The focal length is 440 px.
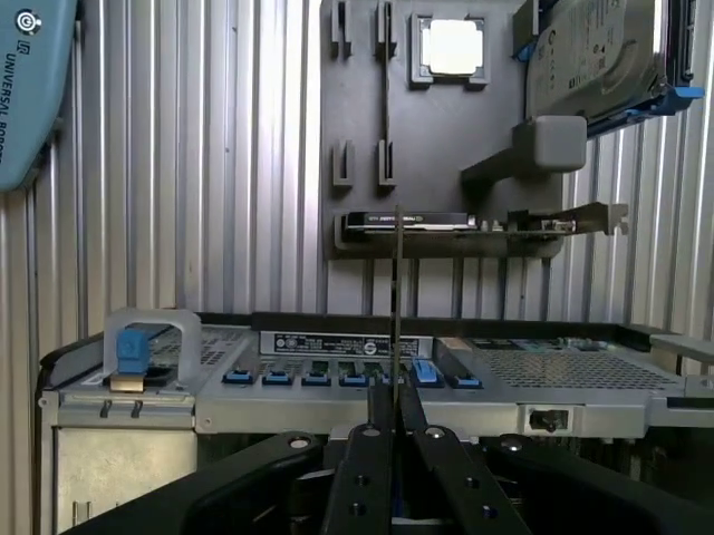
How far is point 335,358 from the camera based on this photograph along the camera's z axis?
0.35 meters

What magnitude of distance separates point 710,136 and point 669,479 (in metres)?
0.30

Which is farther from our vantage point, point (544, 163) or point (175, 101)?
point (175, 101)

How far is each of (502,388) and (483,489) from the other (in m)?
0.17

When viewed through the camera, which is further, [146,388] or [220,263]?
[220,263]

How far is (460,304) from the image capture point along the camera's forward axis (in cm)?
38.7

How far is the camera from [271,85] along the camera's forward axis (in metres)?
0.36

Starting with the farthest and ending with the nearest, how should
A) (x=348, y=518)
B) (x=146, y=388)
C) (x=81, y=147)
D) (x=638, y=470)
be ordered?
(x=638, y=470) → (x=81, y=147) → (x=146, y=388) → (x=348, y=518)

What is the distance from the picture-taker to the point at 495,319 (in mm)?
374

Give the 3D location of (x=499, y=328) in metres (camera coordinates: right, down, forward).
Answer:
(0.121, 0.047, 0.370)

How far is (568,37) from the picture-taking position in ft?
0.99

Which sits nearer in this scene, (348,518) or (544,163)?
(348,518)

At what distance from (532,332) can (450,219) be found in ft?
0.47

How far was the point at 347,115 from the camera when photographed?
36.3cm

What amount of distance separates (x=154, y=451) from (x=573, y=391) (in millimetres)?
219

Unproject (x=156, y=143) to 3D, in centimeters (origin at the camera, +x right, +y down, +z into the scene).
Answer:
(-16.4, -10.7, 35.9)

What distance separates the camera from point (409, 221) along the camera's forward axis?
29.7 centimetres

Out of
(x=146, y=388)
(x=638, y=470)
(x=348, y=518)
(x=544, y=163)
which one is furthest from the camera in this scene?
(x=638, y=470)

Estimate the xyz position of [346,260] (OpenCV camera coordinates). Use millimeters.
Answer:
(-8, -11, 377)

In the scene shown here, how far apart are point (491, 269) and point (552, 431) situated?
18.9 centimetres

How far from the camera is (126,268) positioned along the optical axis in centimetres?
36.2

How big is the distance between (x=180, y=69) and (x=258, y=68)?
6.4 centimetres

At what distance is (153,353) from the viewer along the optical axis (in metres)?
0.27
